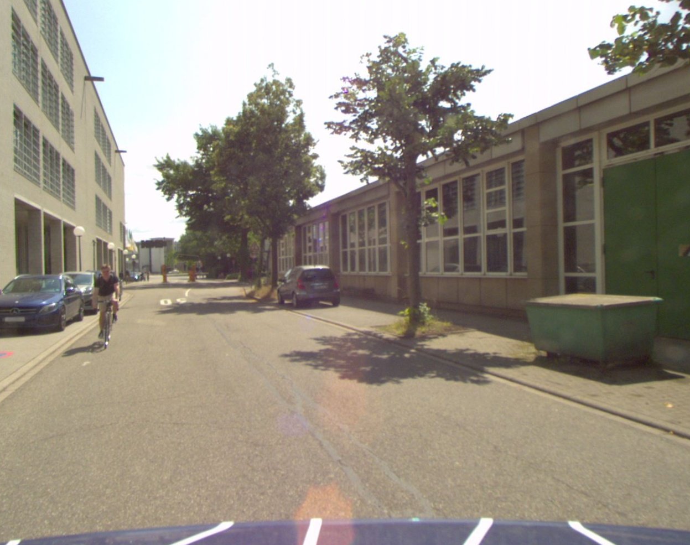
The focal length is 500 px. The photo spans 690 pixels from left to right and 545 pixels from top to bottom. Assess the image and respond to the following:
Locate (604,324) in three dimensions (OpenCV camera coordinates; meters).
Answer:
(3.42, 0.69, 6.95)

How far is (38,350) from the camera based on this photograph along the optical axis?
1006 cm

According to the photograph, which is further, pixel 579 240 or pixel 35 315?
pixel 579 240

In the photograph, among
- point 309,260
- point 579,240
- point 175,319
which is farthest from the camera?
point 309,260

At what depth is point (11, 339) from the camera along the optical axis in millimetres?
11775

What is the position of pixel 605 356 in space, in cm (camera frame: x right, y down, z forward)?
(344, 111, 697)

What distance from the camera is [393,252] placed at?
19340 millimetres

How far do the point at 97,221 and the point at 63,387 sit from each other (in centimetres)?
4384

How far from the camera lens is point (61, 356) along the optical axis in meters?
9.66

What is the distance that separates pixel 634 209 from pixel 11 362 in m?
12.1

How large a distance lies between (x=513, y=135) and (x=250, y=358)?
8313 millimetres

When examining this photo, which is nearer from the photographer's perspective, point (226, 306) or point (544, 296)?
point (544, 296)

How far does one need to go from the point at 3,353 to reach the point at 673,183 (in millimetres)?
13123

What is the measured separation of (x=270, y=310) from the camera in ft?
63.7

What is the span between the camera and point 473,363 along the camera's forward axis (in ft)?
27.8

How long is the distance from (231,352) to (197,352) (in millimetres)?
707

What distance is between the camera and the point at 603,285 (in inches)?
430

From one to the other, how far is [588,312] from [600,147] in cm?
490

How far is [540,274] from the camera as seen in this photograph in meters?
12.0

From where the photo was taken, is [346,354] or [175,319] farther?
[175,319]

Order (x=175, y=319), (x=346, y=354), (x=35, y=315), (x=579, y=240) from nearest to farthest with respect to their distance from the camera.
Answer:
(x=346, y=354), (x=35, y=315), (x=579, y=240), (x=175, y=319)

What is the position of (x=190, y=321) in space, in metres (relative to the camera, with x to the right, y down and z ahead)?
(-4.96, 1.53, 15.62)

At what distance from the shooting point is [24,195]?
72.8 ft
